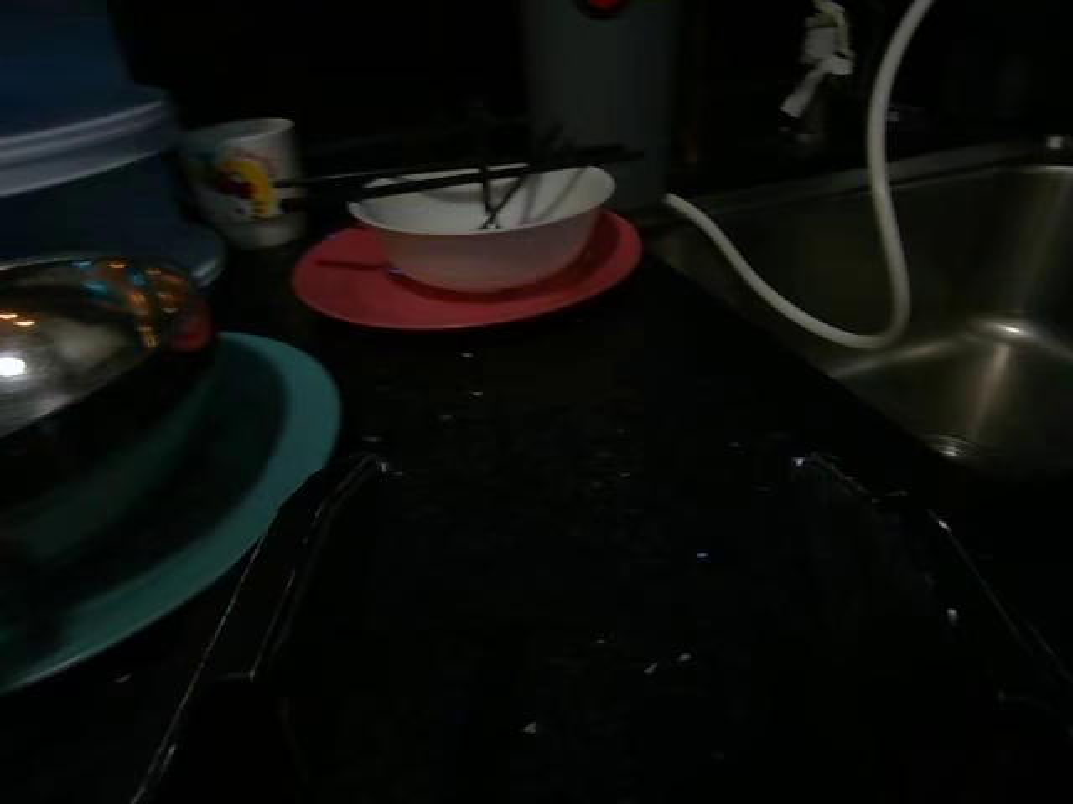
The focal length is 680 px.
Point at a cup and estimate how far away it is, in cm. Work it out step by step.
Position in the image: (237, 159)
Edges: (195, 193), (298, 176)
Span in the image = sqrt((298 - 195)^2 + (193 - 176)^2) = 104 px
Actual span: about 7.4 cm
Distance = focal length * actual span / span in the image = 680 * 7.4 / 104 = 48.4 cm
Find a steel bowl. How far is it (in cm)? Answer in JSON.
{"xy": [106, 335], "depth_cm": 27.7}
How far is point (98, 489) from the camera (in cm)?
21.4
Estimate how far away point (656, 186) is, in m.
0.553
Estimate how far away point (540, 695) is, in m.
0.192
